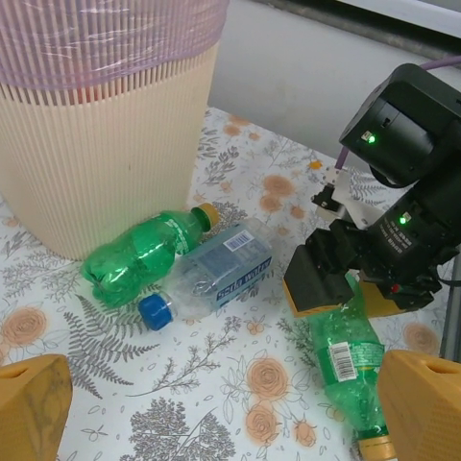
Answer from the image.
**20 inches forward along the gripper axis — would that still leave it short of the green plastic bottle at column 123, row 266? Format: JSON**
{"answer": false}

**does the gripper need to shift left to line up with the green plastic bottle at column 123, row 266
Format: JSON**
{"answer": true}

